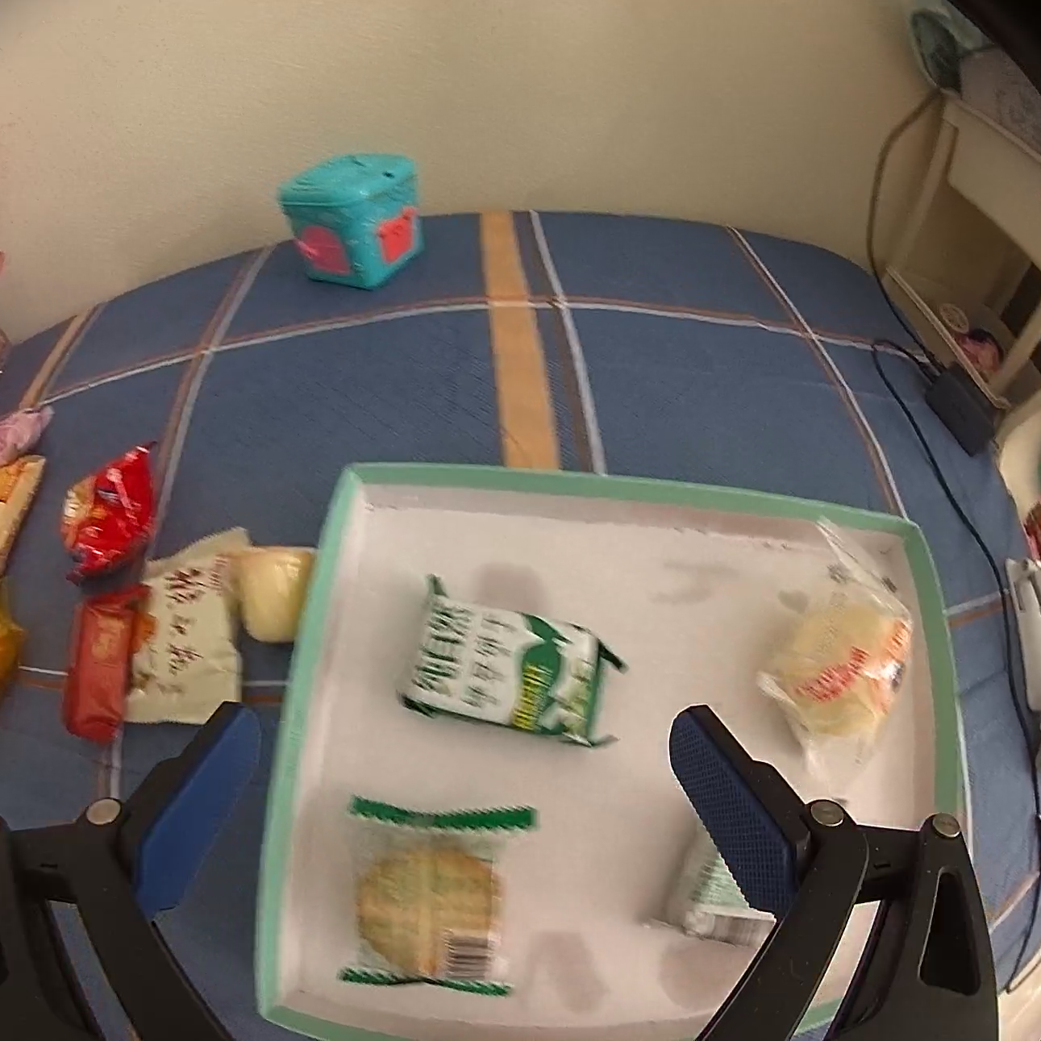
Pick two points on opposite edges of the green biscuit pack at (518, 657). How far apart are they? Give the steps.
Physical size ≈ 4.0 cm
Endpoints: (501, 726), (530, 614)
Apparent size = √((530 − 501)² + (726 − 614)²) = 116 px
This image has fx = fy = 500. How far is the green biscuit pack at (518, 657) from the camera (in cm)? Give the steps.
Depth = focal length × physical size / apparent size = 500 × 4.0 / 116 = 17.2 cm
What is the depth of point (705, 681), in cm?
18.2
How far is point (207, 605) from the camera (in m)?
0.19
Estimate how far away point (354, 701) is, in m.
0.19
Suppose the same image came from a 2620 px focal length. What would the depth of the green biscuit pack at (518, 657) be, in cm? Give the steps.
Depth = focal length × physical size / apparent size = 2620 × 4.0 / 116 = 90.3 cm
